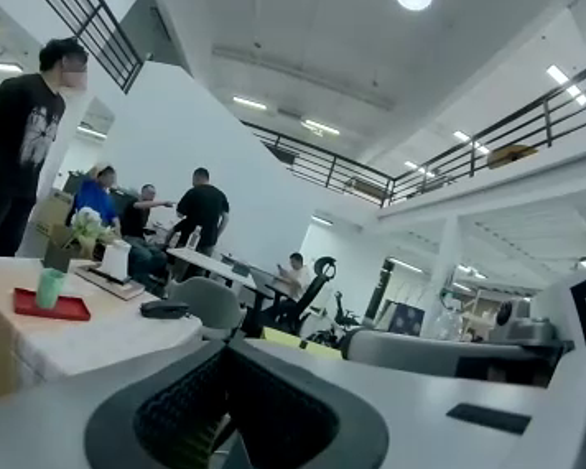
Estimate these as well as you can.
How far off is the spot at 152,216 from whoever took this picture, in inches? 129.3in.
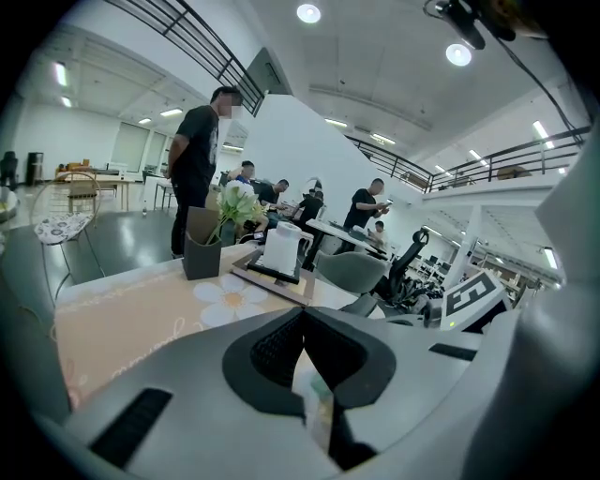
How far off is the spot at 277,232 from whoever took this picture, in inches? 15.2in.
